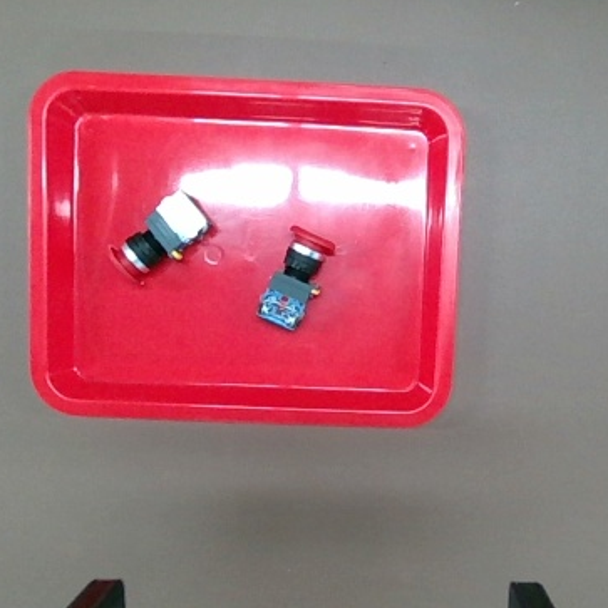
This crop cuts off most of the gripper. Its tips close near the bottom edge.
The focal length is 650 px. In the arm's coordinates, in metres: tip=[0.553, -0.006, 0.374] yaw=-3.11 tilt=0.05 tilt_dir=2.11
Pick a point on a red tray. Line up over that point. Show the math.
Red tray: pixel (374, 344)
Going straight down, the gripper lands at: (338, 367)
Offset right in the image ≈ 0.032 m
Offset up in the image ≈ 0.019 m
Image right, in the arm's axes = (cos(yaw), sin(yaw)) = (cos(-3.11), sin(-3.11)) = (-1.000, -0.032)
Image up, in the arm's axes = (-sin(yaw), cos(yaw)) = (0.032, -1.000)
Move = offset right * image right + offset up * image up = 0.032 * (-1.000, -0.032) + 0.019 * (0.032, -1.000) = (-0.031, -0.020) m
New position = tip + move = (0.553, -0.006) + (-0.031, -0.020) = (0.522, -0.026) m
Length of the move = sqrt((-0.031)^2 + (-0.020)^2) = 0.037 m
Already lined up (within 0.02 m)? 0.037 >= 0.02, so no
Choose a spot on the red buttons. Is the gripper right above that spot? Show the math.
Red buttons: pixel (163, 235)
Going straight down, the gripper lands at: (338, 367)
Offset right in the image ≈ -0.131 m
Offset up in the image ≈ 0.111 m
Image right, in the arm's axes = (cos(yaw), sin(yaw)) = (cos(-3.11), sin(-3.11)) = (-1.000, -0.032)
Image up, in the arm's axes = (-sin(yaw), cos(yaw)) = (0.032, -1.000)
Move = offset right * image right + offset up * image up = -0.131 * (-1.000, -0.032) + 0.111 * (0.032, -1.000) = (0.135, -0.107) m
New position = tip + move = (0.553, -0.006) + (0.135, -0.107) = (0.688, -0.113) m
Length of the move = sqrt(0.135^2 + (-0.107)^2) = 0.172 m
Lined up (within 0.02 m)? 0.172 >= 0.02, so no
